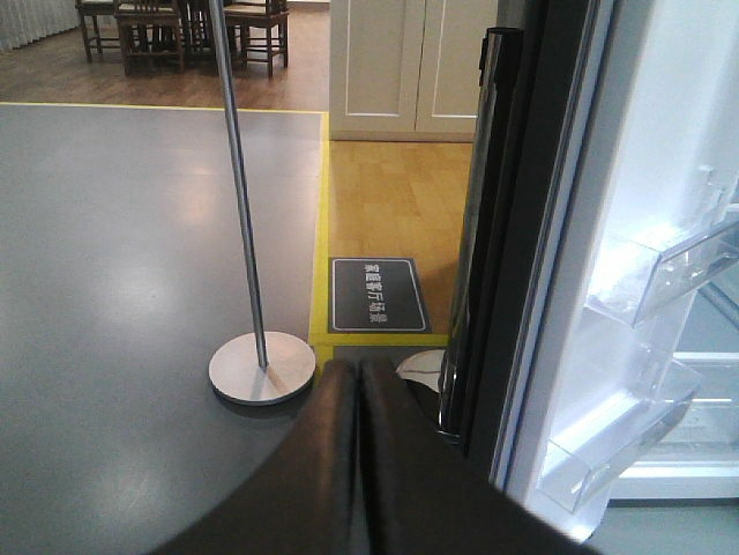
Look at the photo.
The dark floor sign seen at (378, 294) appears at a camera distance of 1.84 m.
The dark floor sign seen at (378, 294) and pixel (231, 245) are 0.62 m apart.
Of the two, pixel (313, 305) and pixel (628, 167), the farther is pixel (313, 305).
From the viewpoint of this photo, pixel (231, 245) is 2.12 m away.
